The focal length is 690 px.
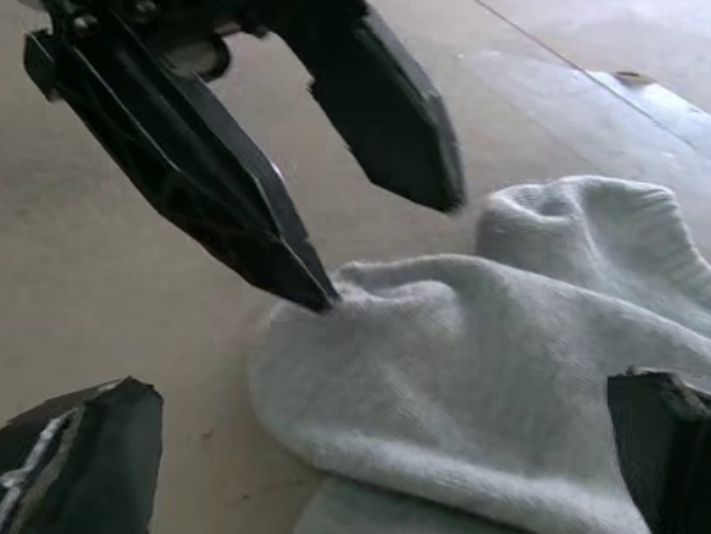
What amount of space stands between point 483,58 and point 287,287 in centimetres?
19.7

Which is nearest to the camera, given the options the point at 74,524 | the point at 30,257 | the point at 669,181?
the point at 74,524

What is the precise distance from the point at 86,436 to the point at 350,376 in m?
0.089

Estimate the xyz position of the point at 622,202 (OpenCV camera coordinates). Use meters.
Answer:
(0.078, -0.018, 0.206)

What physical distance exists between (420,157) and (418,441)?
78 millimetres

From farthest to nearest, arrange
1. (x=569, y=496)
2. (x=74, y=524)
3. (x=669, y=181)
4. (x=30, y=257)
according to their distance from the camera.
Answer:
(x=669, y=181) → (x=30, y=257) → (x=569, y=496) → (x=74, y=524)

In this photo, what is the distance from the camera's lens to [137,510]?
8.3 centimetres

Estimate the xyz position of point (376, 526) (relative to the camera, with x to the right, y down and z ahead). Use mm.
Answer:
(4, 52, 134)

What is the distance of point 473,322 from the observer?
17.3 cm

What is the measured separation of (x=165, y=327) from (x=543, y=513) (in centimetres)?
9.7

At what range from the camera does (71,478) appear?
6.7 cm

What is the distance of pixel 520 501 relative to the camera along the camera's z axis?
136 millimetres

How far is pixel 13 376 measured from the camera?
6.15 inches

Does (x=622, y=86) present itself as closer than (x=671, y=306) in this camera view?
No

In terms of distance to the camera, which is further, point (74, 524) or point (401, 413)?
point (401, 413)

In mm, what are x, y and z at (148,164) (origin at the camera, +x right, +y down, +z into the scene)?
(-46, -22, 152)

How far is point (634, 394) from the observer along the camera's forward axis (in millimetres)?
96

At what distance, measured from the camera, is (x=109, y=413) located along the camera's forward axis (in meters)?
0.079

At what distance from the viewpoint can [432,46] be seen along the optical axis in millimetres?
315

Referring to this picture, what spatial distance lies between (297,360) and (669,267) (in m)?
0.113

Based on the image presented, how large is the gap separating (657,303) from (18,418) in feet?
0.552

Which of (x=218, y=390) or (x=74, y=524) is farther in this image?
(x=218, y=390)

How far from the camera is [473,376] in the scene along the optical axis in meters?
0.164
